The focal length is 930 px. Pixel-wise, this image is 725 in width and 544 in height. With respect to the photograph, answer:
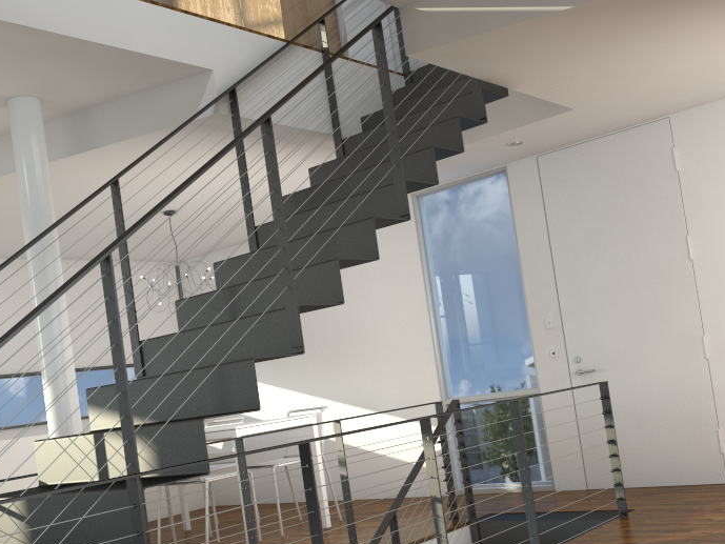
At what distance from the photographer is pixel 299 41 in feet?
16.6

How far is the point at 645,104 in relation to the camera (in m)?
5.33

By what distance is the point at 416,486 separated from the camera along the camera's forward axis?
266 inches

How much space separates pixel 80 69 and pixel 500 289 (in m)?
3.30

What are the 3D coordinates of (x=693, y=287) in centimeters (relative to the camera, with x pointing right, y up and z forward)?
(195, -10, 552)

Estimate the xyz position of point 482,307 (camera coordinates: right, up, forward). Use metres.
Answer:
(0.84, -0.25, 6.50)

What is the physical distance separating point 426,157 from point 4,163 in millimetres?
2280

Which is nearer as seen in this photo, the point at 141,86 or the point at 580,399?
the point at 141,86

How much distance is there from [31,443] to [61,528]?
2293 millimetres

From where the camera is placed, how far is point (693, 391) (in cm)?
550

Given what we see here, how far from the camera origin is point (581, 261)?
5.97m

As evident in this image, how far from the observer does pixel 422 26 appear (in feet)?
13.0

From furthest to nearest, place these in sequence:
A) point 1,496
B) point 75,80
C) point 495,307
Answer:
point 495,307 > point 75,80 > point 1,496

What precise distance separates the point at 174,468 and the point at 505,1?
2.33m

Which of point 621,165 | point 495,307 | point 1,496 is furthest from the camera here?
point 495,307

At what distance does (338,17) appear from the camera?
5368 millimetres

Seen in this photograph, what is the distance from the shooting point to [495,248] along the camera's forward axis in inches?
254

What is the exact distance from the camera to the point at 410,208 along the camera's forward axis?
6.81m

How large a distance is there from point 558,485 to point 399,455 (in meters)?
1.30

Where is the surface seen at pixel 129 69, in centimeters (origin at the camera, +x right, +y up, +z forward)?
(-104, 90, 424)

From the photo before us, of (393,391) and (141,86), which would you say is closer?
(141,86)

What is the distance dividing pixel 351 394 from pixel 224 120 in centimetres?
318

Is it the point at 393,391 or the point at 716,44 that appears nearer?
the point at 716,44
